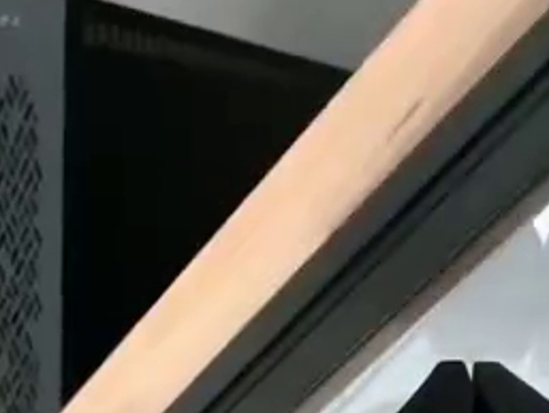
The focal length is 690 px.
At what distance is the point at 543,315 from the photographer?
0.486ft

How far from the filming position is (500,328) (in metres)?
0.153

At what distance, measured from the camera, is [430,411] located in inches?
3.25

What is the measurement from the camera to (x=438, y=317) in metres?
0.161

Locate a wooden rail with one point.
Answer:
(355, 163)

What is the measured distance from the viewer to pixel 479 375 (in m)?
0.095

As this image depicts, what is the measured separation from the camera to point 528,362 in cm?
15.0

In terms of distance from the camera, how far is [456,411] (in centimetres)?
8.2

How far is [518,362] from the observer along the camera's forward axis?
151mm
